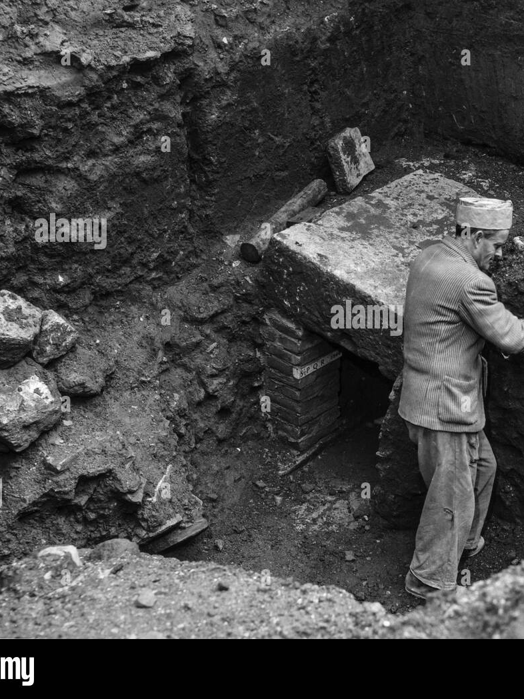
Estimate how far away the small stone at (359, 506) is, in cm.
508.2
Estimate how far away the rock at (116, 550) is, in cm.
370.3
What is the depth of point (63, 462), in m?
4.250
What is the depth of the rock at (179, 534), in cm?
467.6
